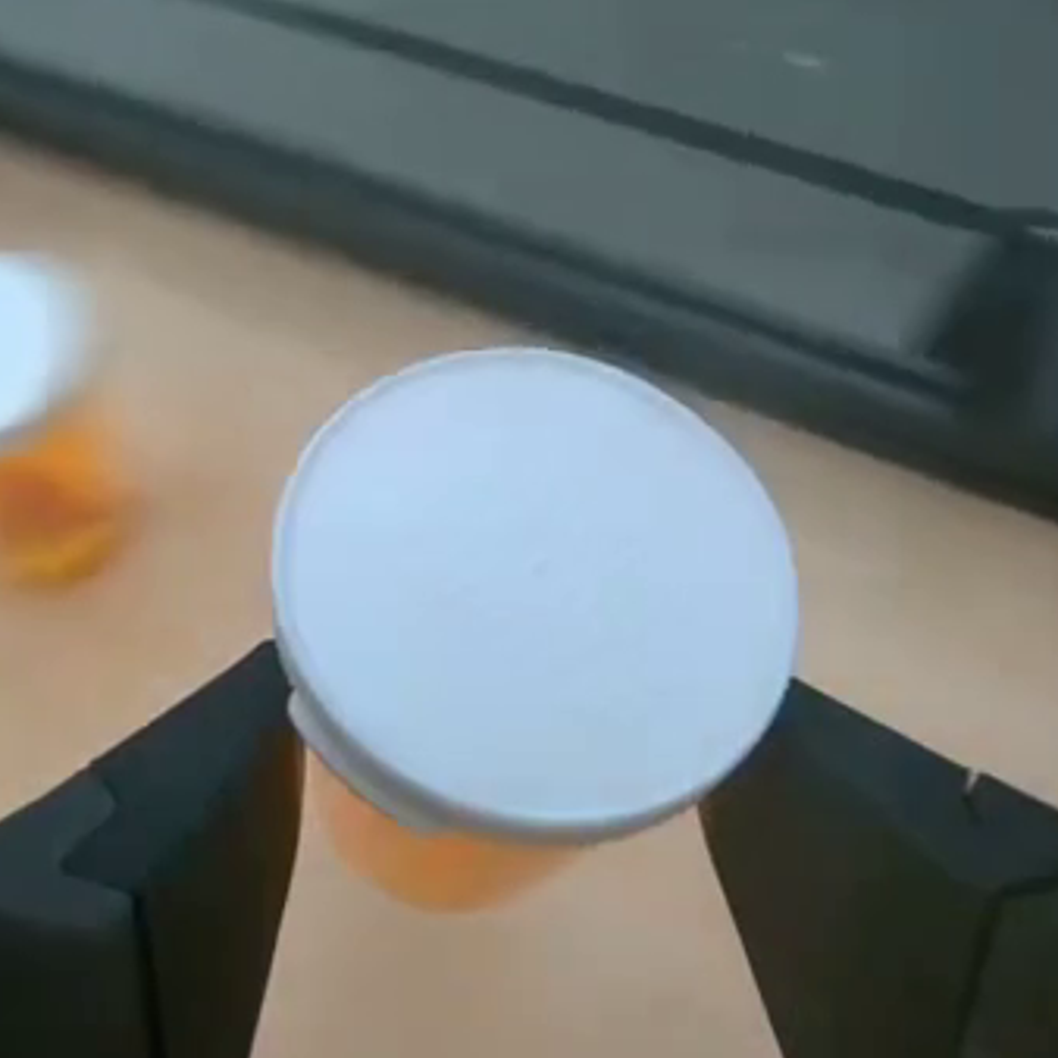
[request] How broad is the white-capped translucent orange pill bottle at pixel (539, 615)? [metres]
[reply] around 0.046 metres
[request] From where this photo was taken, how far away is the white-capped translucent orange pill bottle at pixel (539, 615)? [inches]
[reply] around 3.3 inches
